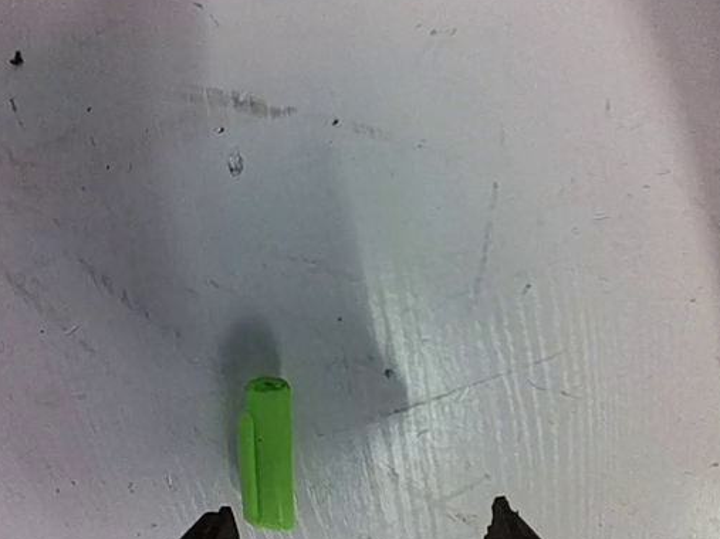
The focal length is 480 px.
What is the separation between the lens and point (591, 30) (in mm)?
125

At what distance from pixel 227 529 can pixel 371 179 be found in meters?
0.086

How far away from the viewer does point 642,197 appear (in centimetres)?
13.5

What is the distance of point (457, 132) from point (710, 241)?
107 millimetres

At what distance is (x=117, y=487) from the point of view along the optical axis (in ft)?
0.371

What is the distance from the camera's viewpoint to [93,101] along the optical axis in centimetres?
10.2

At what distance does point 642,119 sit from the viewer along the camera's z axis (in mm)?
132

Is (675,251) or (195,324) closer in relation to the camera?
(195,324)

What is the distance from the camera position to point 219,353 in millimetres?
115

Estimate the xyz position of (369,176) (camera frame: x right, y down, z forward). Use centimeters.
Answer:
(0.2, -2.3, 11.8)

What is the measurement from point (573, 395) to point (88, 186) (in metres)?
0.149

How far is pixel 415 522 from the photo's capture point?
13.2cm

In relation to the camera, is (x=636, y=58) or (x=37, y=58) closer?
(x=37, y=58)

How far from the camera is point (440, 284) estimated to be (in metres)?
0.124

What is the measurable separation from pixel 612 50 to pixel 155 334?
0.511ft

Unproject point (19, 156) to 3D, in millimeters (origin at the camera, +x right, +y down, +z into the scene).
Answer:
(-86, -29, 100)

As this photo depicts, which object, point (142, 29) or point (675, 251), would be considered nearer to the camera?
point (142, 29)

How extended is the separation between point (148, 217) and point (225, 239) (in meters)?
0.020

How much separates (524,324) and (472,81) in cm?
6.8

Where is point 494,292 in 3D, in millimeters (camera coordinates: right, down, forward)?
(37, 6, 128)

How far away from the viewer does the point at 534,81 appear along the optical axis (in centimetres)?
12.3
